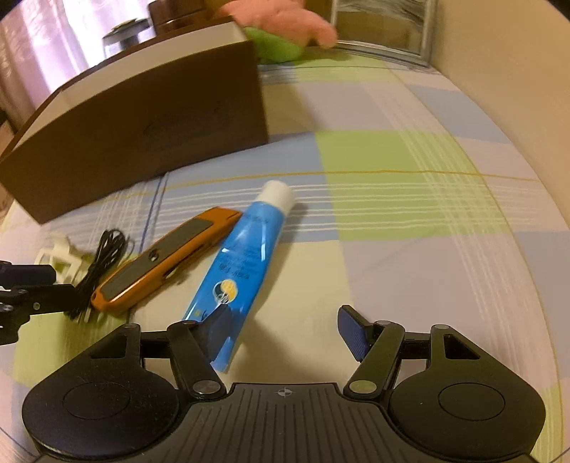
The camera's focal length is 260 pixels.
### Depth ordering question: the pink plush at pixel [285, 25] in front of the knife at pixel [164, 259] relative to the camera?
no

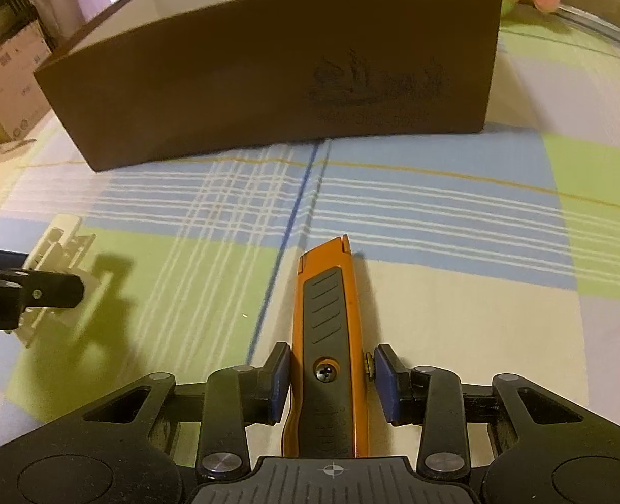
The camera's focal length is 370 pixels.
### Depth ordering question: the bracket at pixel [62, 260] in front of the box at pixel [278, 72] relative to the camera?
yes

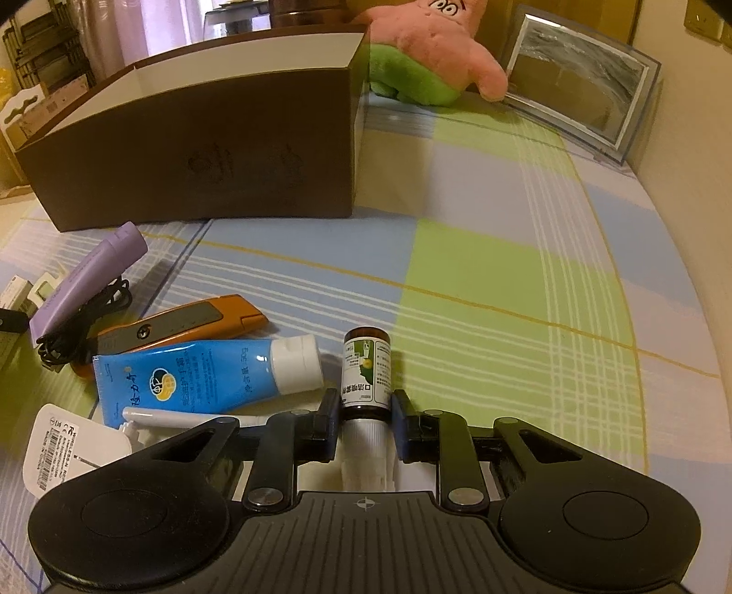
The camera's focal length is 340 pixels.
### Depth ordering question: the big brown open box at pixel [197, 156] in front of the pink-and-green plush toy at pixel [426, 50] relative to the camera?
yes

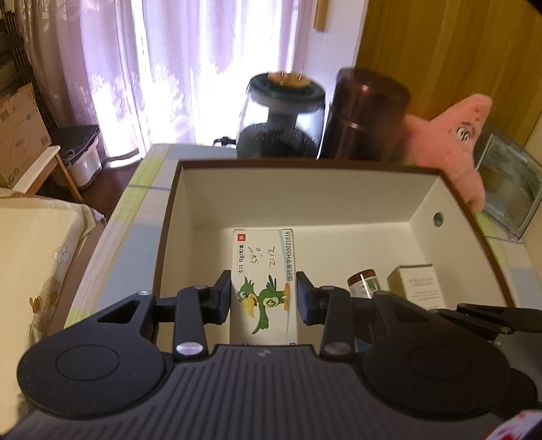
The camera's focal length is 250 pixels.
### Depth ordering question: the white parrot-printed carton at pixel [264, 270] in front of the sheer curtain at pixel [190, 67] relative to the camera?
yes

